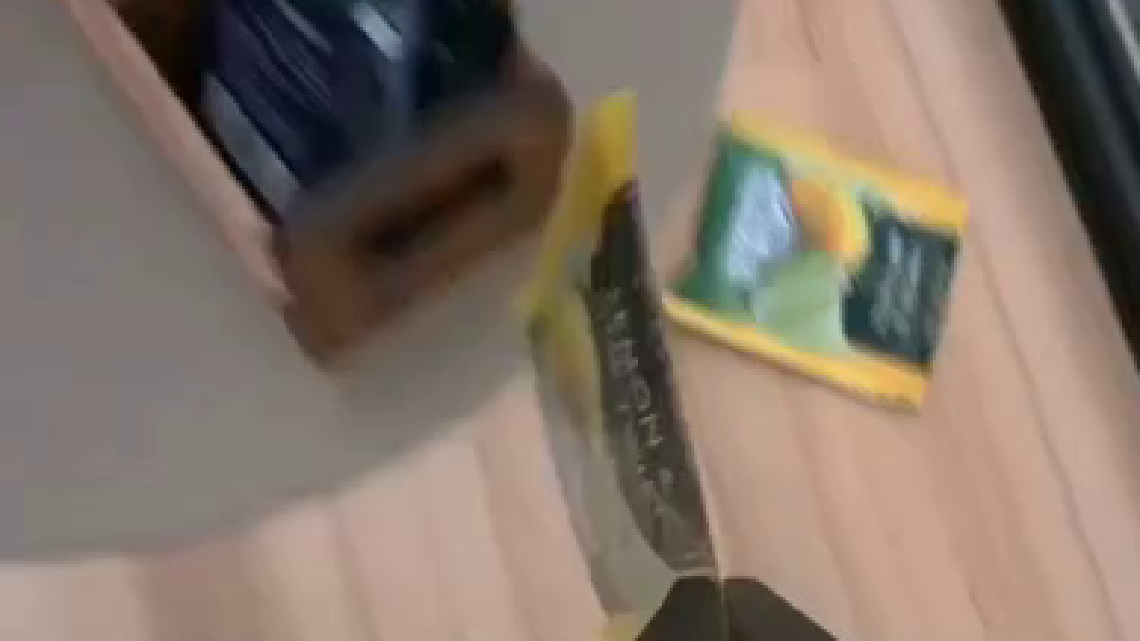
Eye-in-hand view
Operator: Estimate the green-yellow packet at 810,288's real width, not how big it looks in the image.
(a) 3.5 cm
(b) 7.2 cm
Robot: (b)
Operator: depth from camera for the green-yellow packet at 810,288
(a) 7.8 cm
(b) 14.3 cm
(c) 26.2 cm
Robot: (c)
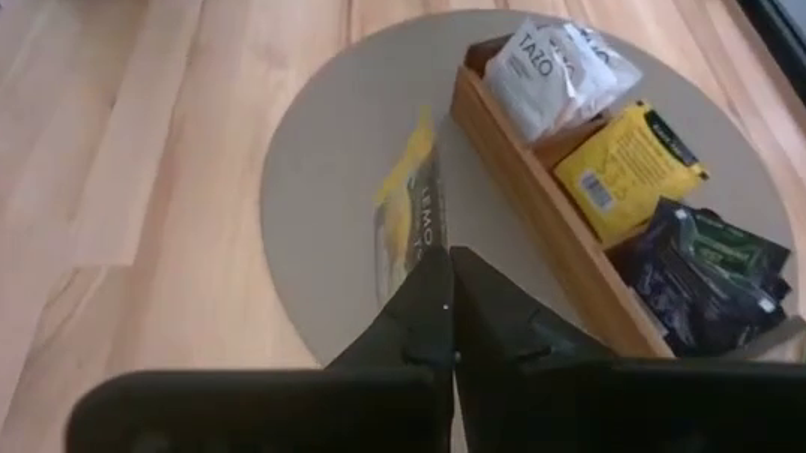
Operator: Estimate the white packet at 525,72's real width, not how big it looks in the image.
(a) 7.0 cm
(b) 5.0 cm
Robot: (b)
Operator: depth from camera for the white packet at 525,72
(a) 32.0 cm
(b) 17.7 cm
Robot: (a)
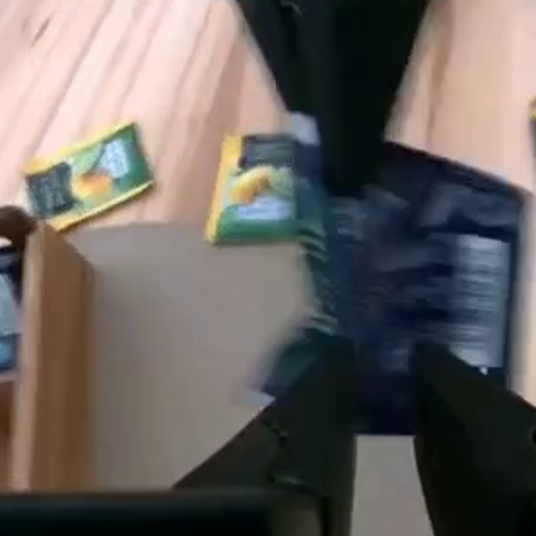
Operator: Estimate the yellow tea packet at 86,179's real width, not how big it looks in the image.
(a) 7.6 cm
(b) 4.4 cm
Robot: (a)
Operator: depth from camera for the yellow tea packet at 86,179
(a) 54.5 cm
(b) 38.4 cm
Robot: (b)
